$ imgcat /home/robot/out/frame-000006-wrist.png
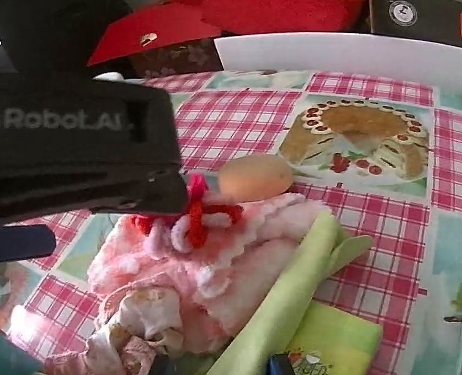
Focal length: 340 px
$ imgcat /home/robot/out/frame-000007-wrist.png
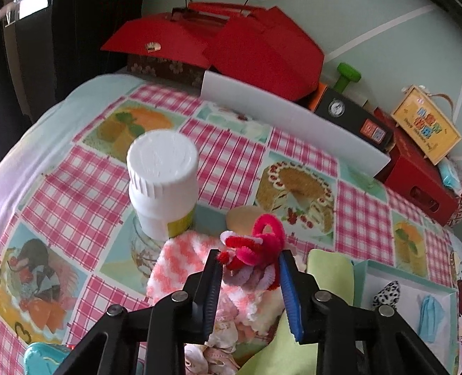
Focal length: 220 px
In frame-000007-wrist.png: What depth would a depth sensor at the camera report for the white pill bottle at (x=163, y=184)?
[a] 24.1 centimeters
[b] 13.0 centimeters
b
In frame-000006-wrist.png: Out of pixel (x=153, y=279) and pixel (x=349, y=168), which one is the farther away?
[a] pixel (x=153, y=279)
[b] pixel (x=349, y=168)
b
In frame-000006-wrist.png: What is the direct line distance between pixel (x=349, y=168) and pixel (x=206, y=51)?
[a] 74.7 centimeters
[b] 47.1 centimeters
b
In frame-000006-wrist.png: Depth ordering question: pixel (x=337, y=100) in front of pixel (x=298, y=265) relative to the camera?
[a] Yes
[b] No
b
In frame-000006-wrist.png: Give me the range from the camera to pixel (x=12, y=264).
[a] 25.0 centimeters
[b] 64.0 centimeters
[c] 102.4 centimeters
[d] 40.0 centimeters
a
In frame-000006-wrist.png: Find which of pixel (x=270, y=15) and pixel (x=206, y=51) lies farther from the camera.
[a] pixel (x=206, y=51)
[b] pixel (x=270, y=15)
a
